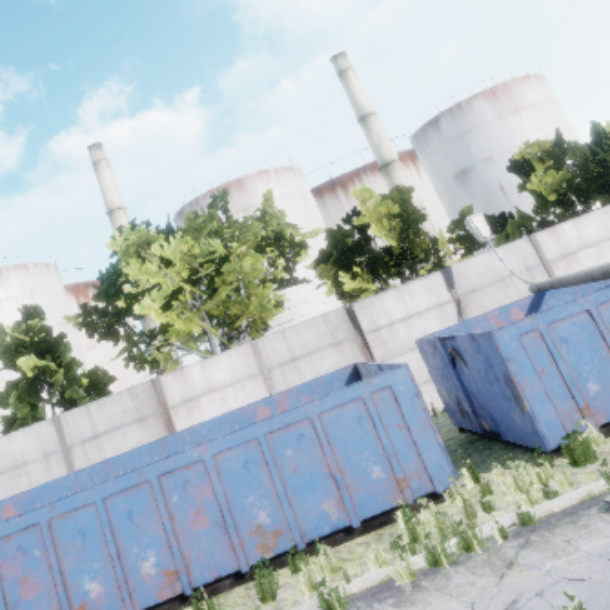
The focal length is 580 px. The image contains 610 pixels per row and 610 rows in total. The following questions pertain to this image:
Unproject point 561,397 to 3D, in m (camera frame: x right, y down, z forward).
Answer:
(4.31, 1.44, 11.45)

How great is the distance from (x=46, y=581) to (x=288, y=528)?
13.5 feet

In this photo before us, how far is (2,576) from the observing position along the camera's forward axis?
396 inches

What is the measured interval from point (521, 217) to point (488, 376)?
14.1 metres

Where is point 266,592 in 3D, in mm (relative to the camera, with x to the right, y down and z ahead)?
(-683, 4174, 9695)

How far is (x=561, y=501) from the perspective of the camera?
30.9ft

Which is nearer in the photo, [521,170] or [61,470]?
[61,470]

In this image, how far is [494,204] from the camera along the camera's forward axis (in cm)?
5327

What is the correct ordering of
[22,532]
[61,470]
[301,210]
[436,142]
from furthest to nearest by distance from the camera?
[436,142], [301,210], [61,470], [22,532]

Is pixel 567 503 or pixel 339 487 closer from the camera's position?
pixel 567 503

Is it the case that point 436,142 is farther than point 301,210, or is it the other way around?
point 436,142

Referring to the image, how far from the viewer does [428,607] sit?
25.9 feet

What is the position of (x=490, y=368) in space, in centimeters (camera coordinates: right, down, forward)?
(334, 103, 1200)

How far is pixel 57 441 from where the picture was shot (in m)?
16.8

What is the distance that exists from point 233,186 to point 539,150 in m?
29.0

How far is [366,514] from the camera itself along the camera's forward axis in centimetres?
1094

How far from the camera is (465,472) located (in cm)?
1159

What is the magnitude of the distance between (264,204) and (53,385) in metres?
10.9

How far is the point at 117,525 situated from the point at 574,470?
7.47m

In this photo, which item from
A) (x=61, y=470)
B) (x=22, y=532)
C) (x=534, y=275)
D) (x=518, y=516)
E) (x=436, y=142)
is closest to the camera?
(x=518, y=516)

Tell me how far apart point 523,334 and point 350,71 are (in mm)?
45415

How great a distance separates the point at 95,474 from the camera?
1440cm

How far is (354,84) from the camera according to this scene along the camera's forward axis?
5122 centimetres
